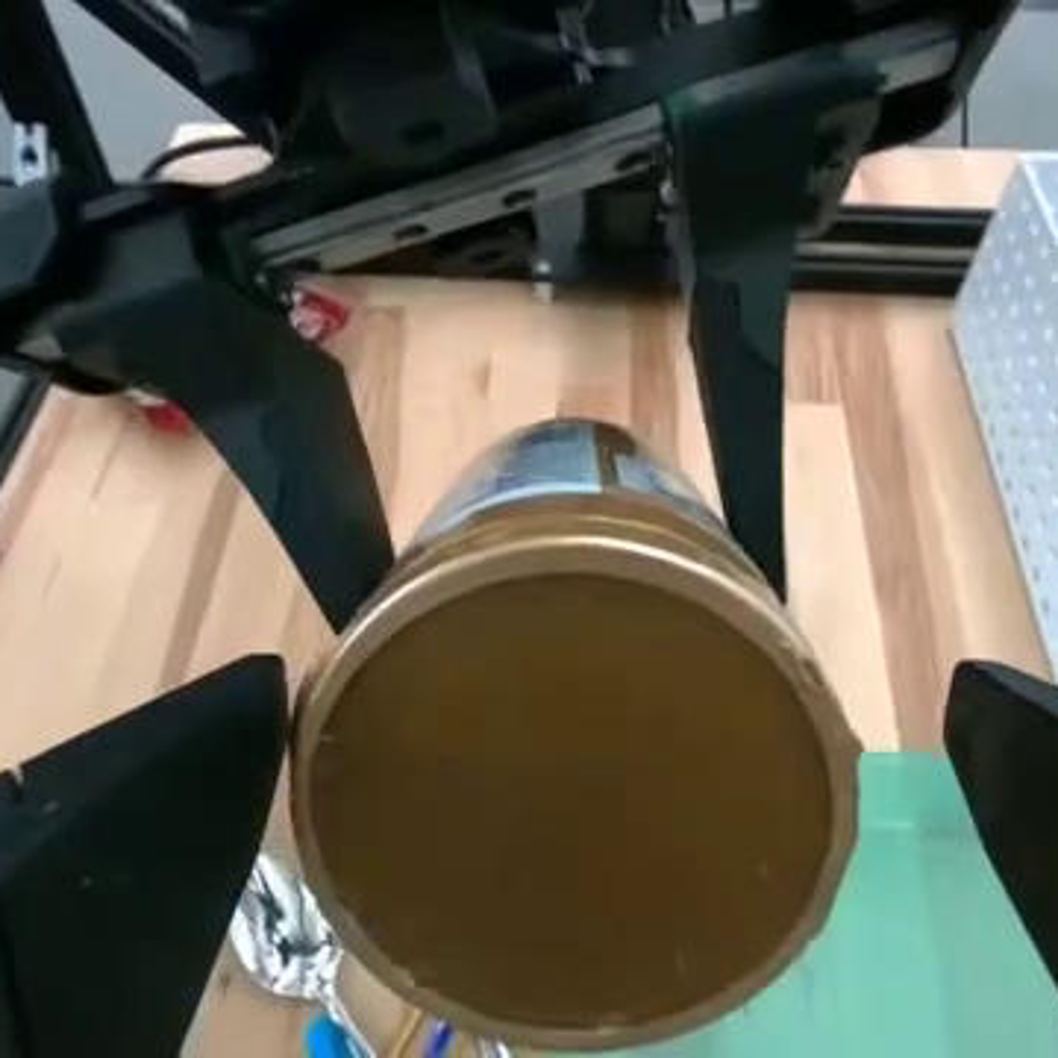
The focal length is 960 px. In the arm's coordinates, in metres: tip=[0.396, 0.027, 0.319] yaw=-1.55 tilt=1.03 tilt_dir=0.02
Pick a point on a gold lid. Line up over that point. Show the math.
Gold lid: at (577, 780)
Going straight down, the gripper lands at: (627, 698)
Offset right in the image ≈ -0.006 m
Offset up in the image ≈ -0.011 m
Image right, in the arm's axes = (cos(yaw), sin(yaw)) = (cos(-1.55), sin(-1.55)) = (0.021, -1.000)
Image up, in the arm's axes = (-sin(yaw), cos(yaw)) = (1.000, 0.021)
Move = offset right × image right + offset up × image up = -0.006 × (0.021, -1.000) + (-0.011) × (1.000, 0.021) = (-0.011, 0.006) m
Goal = tip + move = (0.396, 0.027) + (-0.011, 0.006) = (0.385, 0.033) m
Length of the move = √((-0.011)² + 0.006²) = 0.013 m
Already lined up (within 0.02 m)? 0.013 < 0.02, so yes
